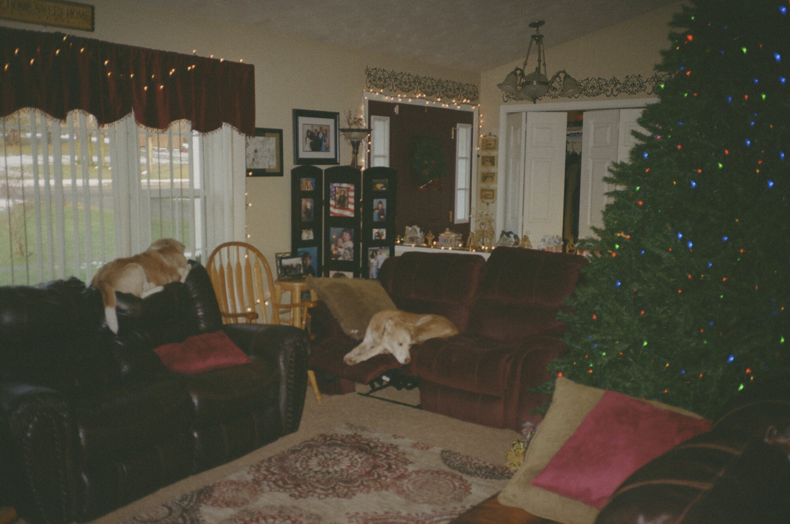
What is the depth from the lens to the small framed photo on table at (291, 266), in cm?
507.4
